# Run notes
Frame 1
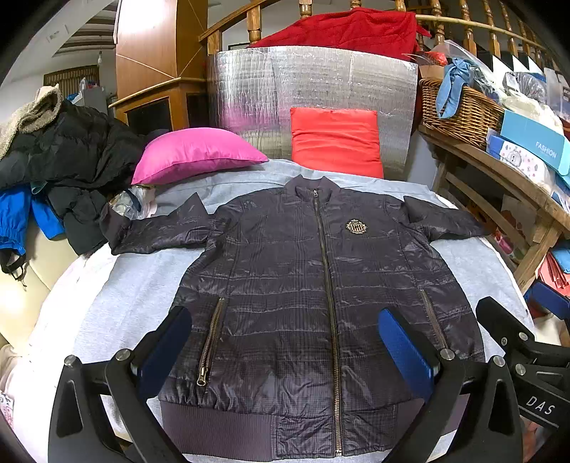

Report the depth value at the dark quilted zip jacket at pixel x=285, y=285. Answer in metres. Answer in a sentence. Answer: The dark quilted zip jacket at pixel x=285, y=285 lies at roughly 0.348 m from the camera.
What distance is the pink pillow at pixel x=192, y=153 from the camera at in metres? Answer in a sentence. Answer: From the viewpoint of this photo, the pink pillow at pixel x=192, y=153 is 0.532 m away.
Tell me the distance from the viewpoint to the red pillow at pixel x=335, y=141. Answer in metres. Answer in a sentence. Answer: The depth at the red pillow at pixel x=335, y=141 is 0.827 m.
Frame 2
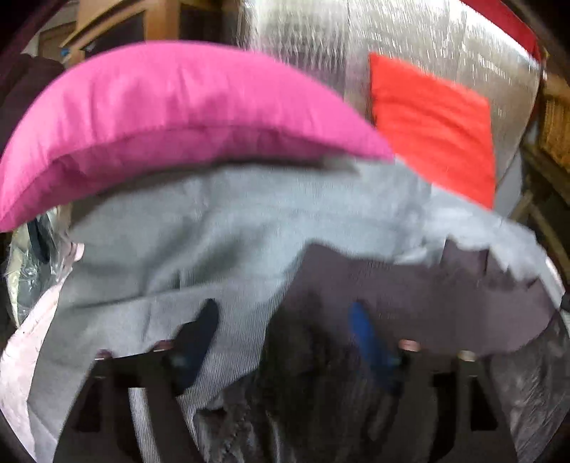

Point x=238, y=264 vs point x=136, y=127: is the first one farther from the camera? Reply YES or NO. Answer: YES
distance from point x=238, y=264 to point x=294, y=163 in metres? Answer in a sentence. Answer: The segment joining point x=238, y=264 and point x=294, y=163 has a length of 0.113 m.
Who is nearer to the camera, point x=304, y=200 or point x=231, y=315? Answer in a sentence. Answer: Of point x=304, y=200 and point x=231, y=315, the lower depth value goes to point x=231, y=315.
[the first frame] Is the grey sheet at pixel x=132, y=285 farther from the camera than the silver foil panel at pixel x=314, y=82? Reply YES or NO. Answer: NO
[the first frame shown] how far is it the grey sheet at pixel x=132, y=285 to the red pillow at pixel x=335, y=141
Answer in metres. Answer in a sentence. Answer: Measured in 3D, the distance from the grey sheet at pixel x=132, y=285 to the red pillow at pixel x=335, y=141 is 0.870 m.
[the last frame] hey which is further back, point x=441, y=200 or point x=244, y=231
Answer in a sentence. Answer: Of point x=441, y=200 and point x=244, y=231, the camera is farther from point x=441, y=200.
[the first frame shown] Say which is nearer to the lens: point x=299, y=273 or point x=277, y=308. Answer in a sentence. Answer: In the depth comparison of point x=299, y=273 and point x=277, y=308, the closer one is point x=277, y=308.
